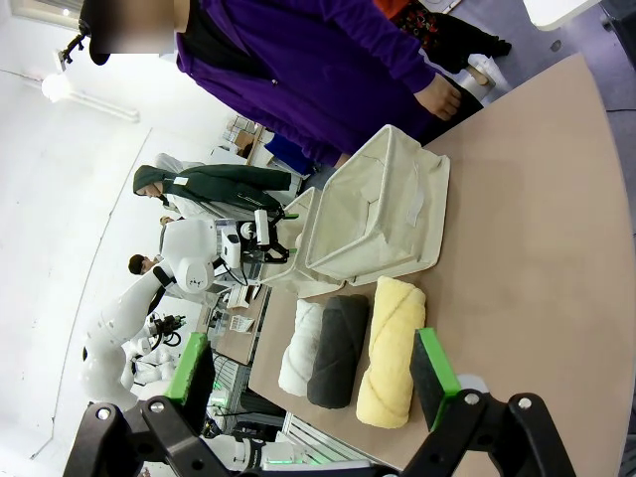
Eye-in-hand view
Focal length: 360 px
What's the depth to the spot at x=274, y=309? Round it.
122 centimeters.
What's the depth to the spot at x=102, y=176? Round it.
493 centimeters.
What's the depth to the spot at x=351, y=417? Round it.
61 centimeters.
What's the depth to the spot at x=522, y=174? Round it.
45 centimeters.
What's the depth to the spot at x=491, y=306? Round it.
43 centimeters.
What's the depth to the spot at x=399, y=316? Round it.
50 centimeters.
